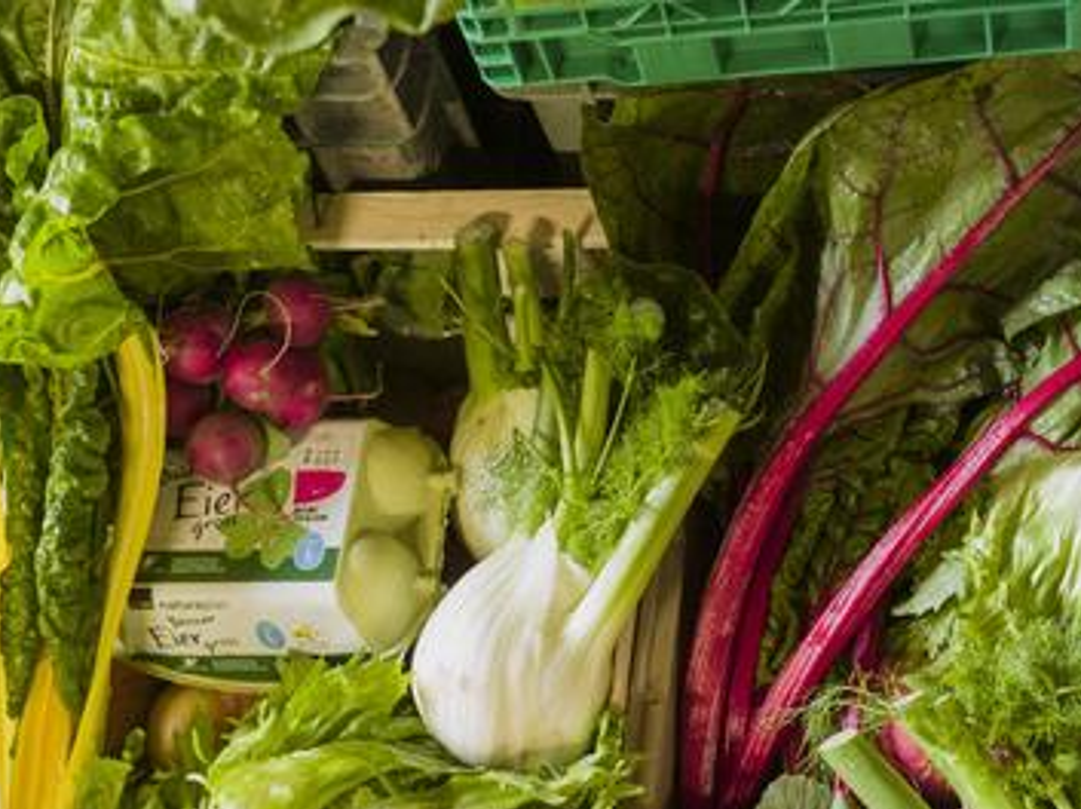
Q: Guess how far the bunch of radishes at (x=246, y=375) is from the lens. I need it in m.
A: 1.39
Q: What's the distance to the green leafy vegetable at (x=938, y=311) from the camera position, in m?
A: 1.29
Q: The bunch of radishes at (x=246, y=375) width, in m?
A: 0.10
